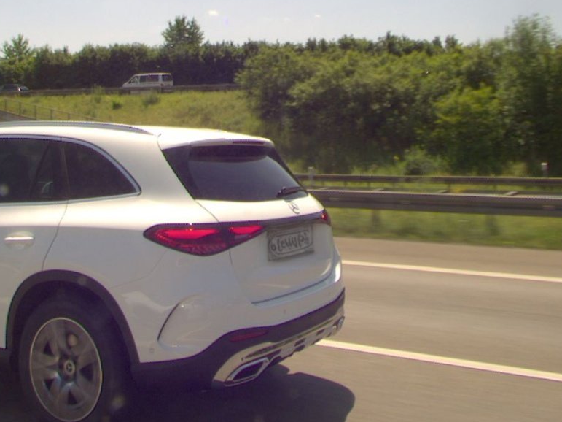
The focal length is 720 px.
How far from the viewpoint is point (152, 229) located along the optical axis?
3488mm

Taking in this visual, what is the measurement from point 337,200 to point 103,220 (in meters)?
1.24

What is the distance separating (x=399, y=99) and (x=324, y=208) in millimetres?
35979

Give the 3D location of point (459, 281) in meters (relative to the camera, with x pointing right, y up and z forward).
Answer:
(2.06, -0.77, 8.65)

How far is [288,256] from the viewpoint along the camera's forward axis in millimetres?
3134

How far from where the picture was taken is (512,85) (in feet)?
107

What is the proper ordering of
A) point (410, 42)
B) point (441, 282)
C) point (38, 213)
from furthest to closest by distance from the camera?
1. point (410, 42)
2. point (441, 282)
3. point (38, 213)

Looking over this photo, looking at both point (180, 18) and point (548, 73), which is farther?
point (180, 18)

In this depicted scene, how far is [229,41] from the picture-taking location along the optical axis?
224ft

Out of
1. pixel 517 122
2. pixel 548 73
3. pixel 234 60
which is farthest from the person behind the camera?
pixel 234 60

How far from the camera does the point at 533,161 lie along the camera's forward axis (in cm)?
3331

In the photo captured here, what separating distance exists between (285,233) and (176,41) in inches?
2801

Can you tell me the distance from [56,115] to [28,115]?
2521 mm

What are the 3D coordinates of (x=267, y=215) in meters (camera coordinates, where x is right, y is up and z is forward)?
(-0.07, -0.02, 3.31)

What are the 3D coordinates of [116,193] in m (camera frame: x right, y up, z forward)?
(-0.95, 0.10, 4.03)

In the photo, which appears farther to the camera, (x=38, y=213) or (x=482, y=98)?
(x=482, y=98)

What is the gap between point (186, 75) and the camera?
226 ft

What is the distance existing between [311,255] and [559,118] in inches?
1194

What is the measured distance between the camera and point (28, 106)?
56.1 metres

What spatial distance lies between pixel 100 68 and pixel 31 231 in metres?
73.2

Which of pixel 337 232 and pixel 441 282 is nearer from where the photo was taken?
pixel 337 232

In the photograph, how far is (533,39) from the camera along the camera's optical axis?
3206 cm

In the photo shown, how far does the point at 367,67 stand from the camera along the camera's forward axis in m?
40.7
